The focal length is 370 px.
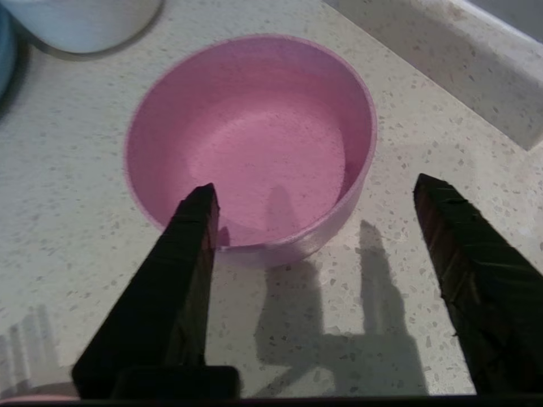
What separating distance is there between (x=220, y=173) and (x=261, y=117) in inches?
1.66

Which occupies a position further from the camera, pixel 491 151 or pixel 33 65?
pixel 33 65

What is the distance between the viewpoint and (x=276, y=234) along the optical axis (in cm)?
19.8

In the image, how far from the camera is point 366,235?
19.3cm

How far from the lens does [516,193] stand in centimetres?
19.3

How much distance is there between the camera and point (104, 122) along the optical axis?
0.27 metres

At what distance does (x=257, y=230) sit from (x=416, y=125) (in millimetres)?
115

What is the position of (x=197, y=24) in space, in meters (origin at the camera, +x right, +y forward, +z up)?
(-0.061, 0.301, 0.145)

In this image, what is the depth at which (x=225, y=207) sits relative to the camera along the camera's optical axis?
209mm

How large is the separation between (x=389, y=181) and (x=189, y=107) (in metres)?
0.12

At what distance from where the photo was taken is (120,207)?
23.4 cm

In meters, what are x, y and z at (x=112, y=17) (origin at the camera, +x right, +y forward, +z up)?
(-0.118, 0.275, 0.138)

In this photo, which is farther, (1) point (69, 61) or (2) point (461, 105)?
(1) point (69, 61)

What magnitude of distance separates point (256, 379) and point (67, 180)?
0.18m

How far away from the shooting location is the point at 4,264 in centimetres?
23.1

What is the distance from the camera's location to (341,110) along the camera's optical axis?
0.19 m
